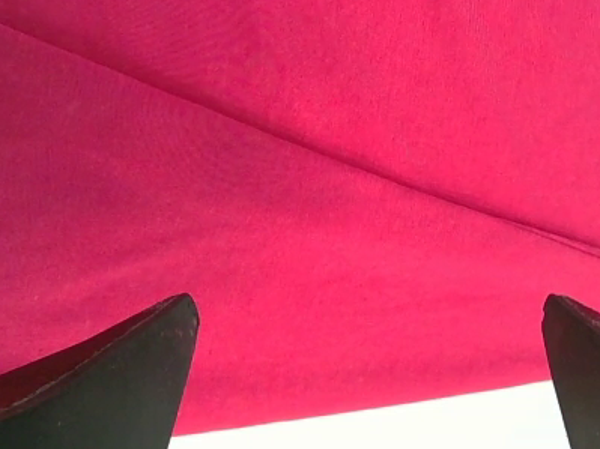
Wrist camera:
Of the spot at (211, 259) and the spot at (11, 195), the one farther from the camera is the spot at (211, 259).
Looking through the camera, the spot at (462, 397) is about 0.303 metres away.
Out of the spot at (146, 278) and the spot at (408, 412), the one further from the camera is the spot at (408, 412).
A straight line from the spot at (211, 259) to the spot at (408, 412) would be 0.140 metres long.
